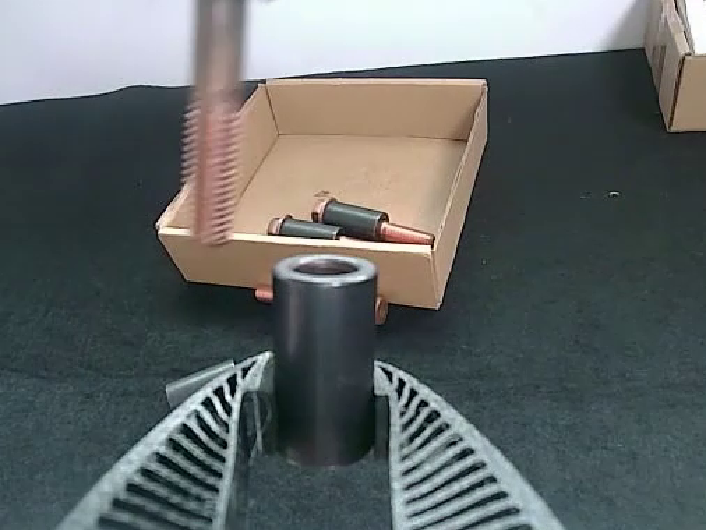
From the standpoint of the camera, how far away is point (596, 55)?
0.459 meters

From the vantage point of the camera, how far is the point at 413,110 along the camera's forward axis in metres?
0.420

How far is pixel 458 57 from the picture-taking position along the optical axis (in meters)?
0.487

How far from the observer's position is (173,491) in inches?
3.62

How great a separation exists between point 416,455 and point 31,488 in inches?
10.15

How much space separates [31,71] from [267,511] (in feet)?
1.672

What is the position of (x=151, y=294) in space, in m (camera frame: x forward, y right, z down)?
(0.375, -0.120, 0.018)

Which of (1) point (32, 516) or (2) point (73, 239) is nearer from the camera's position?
(1) point (32, 516)

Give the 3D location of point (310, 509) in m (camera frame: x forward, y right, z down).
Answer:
(0.257, -0.017, 0.100)

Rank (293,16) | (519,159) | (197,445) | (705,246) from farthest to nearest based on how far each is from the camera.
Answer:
(293,16)
(519,159)
(705,246)
(197,445)

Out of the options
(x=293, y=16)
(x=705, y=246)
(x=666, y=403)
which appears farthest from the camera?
(x=293, y=16)

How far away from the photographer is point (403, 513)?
91 mm

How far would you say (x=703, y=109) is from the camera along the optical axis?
0.360 m

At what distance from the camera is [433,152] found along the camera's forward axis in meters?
0.413

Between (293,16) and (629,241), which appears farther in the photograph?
(293,16)

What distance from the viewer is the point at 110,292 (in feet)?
1.260

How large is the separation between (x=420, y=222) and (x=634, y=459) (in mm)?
170

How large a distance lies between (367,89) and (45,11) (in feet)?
1.044

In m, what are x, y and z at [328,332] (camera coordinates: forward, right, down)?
(0.117, -0.005, 0.013)

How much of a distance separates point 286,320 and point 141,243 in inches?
12.70

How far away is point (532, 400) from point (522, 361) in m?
0.021

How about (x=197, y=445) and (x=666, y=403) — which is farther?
(x=666, y=403)

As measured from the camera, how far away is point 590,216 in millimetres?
345
